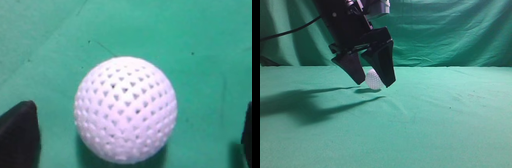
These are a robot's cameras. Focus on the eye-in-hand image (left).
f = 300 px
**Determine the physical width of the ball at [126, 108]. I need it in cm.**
3.8 cm.

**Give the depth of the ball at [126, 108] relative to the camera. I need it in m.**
0.100 m.

